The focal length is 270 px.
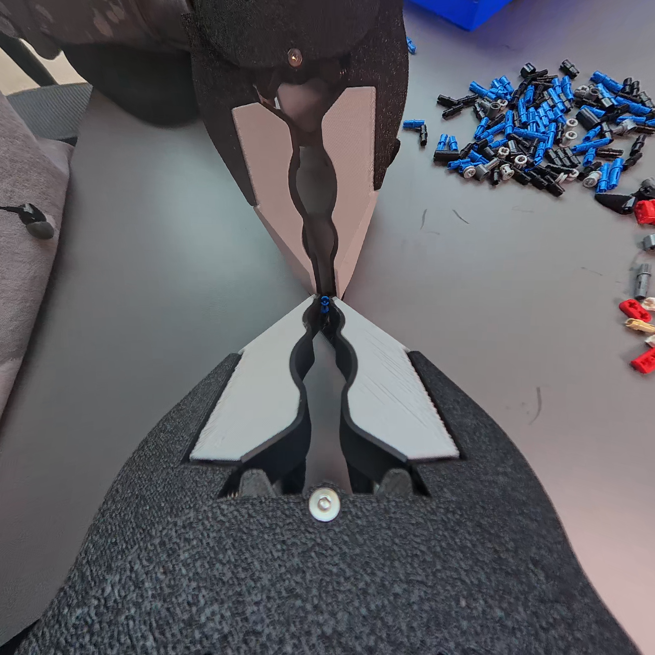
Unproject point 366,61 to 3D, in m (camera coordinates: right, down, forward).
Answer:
(0.016, -0.111, 0.114)

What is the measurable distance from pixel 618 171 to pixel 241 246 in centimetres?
26.1

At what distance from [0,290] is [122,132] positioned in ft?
0.533

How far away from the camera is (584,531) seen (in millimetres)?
132

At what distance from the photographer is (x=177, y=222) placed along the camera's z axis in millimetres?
203

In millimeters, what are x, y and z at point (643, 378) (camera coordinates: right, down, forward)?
(174, 28, 151)

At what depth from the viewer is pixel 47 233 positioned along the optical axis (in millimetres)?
178

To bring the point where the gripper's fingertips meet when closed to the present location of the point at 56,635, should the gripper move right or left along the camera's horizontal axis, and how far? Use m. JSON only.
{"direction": "left", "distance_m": 0.040}

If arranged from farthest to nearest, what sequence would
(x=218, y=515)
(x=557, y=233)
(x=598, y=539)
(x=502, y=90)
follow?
(x=502, y=90) → (x=557, y=233) → (x=598, y=539) → (x=218, y=515)

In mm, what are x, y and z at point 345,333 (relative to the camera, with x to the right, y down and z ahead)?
(7, 2, 107)

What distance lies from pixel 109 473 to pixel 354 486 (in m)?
0.137

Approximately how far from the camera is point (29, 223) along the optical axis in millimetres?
170

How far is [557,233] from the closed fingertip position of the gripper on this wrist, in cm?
16.1

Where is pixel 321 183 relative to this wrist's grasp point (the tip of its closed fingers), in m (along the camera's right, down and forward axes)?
(-0.004, -0.094, 0.053)

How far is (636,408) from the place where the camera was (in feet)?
0.482

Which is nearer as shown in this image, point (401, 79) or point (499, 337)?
point (401, 79)

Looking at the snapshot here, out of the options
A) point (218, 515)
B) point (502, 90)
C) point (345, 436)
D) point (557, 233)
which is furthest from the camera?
point (502, 90)

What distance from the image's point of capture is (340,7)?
10.4 centimetres

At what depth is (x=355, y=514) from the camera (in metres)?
0.050

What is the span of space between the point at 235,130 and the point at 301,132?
0.046m

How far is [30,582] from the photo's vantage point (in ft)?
0.461

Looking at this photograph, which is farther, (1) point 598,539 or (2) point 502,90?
(2) point 502,90

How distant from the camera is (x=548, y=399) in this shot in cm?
15.1

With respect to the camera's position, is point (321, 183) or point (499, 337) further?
point (321, 183)

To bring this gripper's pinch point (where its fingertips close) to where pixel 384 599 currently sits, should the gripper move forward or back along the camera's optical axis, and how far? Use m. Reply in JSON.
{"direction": "back", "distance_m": 0.112}

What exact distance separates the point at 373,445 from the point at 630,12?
0.425 meters

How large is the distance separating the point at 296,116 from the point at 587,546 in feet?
0.839
